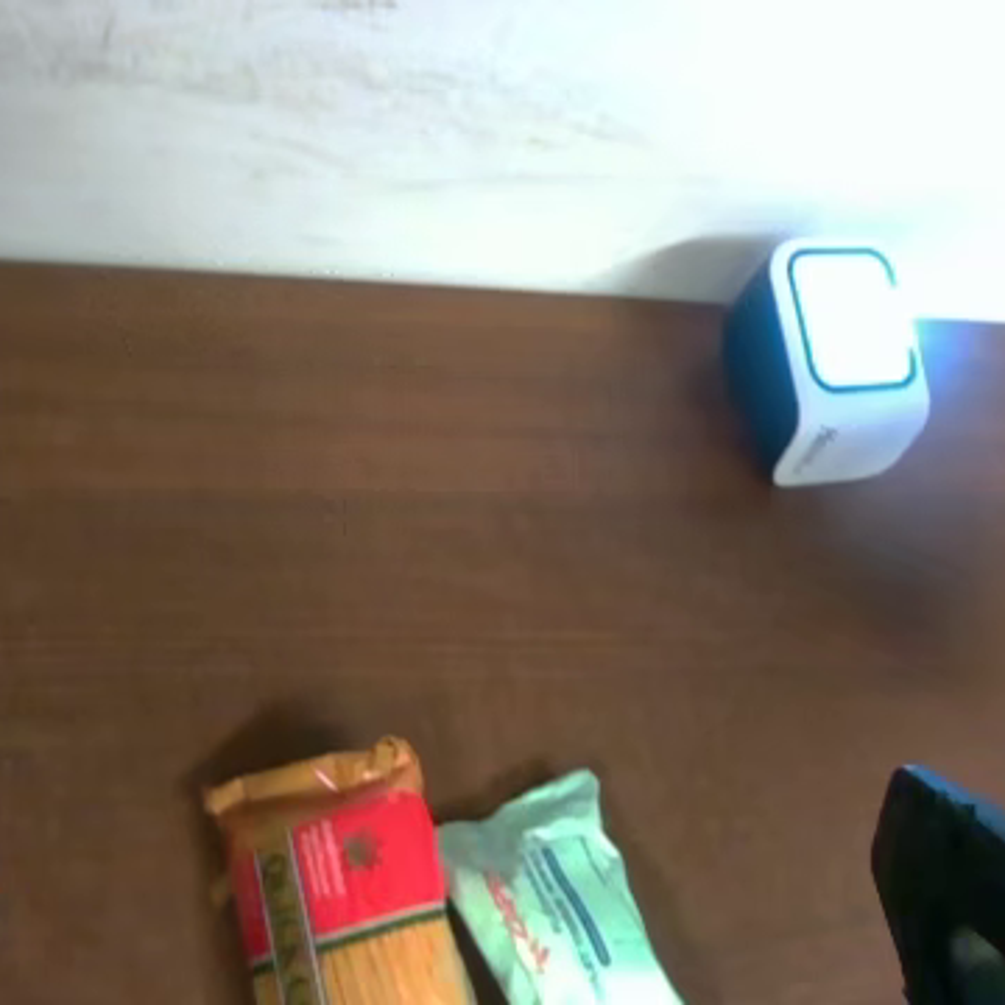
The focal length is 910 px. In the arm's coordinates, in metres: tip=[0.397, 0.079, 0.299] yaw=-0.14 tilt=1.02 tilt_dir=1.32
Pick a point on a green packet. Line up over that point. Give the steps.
Green packet: at (534, 866)
Going straight down, the gripper lands at: (290, 1000)
Gap right in the picture ≈ 0.092 m
Gap up in the picture ≈ 0.048 m
Picture right, in the arm's axes = (cos(yaw), sin(yaw)) = (cos(-0.14), sin(-0.14)) = (0.990, -0.140)
Picture up, in the arm's axes = (-sin(yaw), cos(yaw)) = (0.140, 0.990)
Move = gap right × picture right + gap up × picture up = 0.092 × (0.990, -0.140) + 0.048 × (0.140, 0.990) = (0.098, 0.035) m
Target = tip + move = (0.397, 0.079) + (0.098, 0.035) = (0.495, 0.114) m
Length of the move = √(0.098² + 0.035²) = 0.104 m
Lined up already (within 0.02 m)? 0.104 ≥ 0.02, so no
